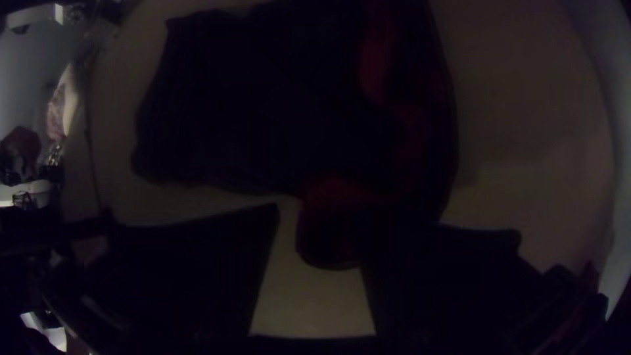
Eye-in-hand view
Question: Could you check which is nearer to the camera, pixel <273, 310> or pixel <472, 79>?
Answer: Weighing pixel <273, 310> against pixel <472, 79> for camera distance, the nearer is pixel <472, 79>.

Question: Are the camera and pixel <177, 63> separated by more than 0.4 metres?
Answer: No

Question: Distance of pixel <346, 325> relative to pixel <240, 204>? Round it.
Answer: In the real scene, pixel <240, 204> and pixel <346, 325> are separated by 0.14 metres, point to point.

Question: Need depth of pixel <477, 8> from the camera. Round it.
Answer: In this image, the depth of pixel <477, 8> is roughly 0.14 metres.

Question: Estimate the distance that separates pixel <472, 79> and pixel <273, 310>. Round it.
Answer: A string stretched from pixel <472, 79> to pixel <273, 310> would measure 0.27 metres.

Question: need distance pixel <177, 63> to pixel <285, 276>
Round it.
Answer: Pixel <177, 63> and pixel <285, 276> are 0.23 metres apart.

